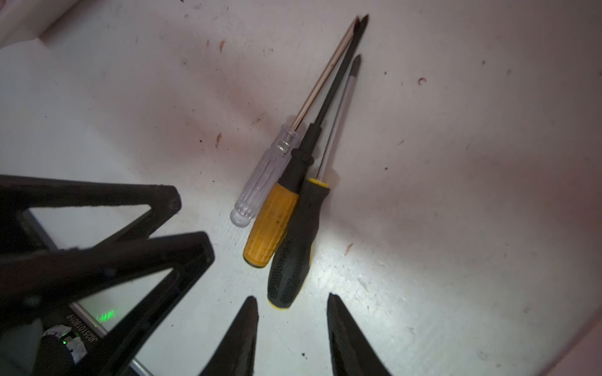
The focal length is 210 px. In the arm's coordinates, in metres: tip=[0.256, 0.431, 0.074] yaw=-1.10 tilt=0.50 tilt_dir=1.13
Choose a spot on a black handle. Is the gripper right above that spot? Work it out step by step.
Black handle: at (293, 257)
Spot straight below the gripper: (307, 267)
Gap right in the picture ≈ -0.008 m
Gap up in the picture ≈ 0.006 m
Picture right, in the arm's axes = (cos(yaw), sin(yaw)) = (cos(-1.10), sin(-1.10)) = (0.454, -0.891)
Picture up, in the arm's axes = (-sin(yaw), cos(yaw)) = (0.891, 0.454)
Move = gap right · picture right + gap up · picture up = -0.008 · (0.454, -0.891) + 0.006 · (0.891, 0.454) = (0.002, 0.010) m
New position = tip + move = (0.256, 0.431) + (0.002, 0.010) = (0.258, 0.441) m
Length of the move = √(0.002² + 0.010²) = 0.010 m
Lined up (within 0.02 m)? 0.010 < 0.02, so yes
